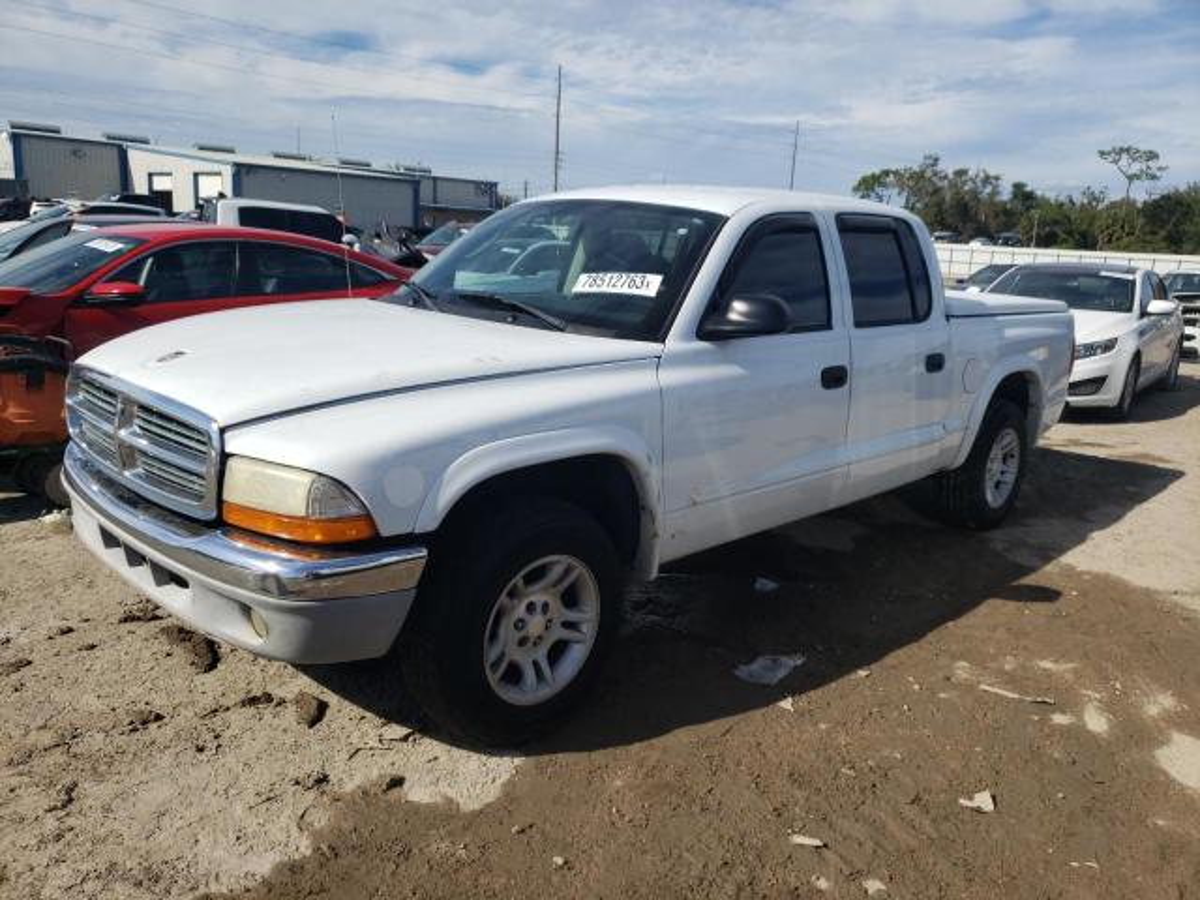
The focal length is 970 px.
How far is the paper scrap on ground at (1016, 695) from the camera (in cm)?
394.3
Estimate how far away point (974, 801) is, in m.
3.190
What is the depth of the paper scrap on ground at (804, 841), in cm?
293.6
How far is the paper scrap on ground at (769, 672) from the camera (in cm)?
402.0
